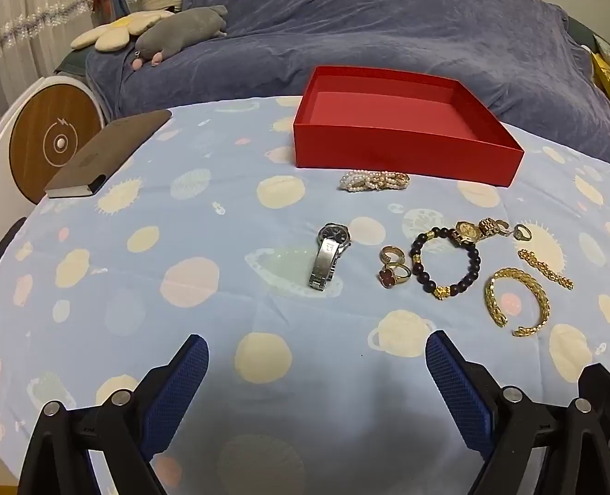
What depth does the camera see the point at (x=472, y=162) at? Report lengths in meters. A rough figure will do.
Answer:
Approx. 0.26 meters.
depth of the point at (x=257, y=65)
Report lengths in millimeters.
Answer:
Approx. 760 millimeters.
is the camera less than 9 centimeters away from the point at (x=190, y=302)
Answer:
No.
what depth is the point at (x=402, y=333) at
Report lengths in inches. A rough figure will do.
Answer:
Approx. 6 inches.
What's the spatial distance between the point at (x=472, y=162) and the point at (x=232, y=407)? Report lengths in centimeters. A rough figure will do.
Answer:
Approx. 31 centimeters.
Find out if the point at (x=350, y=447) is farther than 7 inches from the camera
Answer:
No.
